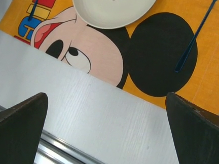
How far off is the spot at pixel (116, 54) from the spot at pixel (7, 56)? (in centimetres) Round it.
~29 cm

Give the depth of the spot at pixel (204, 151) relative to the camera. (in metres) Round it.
Around 0.09 m.

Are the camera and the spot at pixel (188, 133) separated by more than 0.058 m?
yes

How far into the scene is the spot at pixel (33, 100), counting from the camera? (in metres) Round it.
The camera is 0.12 m from the spot at pixel (33, 100).

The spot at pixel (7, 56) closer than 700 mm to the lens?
yes

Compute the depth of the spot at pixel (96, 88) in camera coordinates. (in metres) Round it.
Close to 0.41 m.

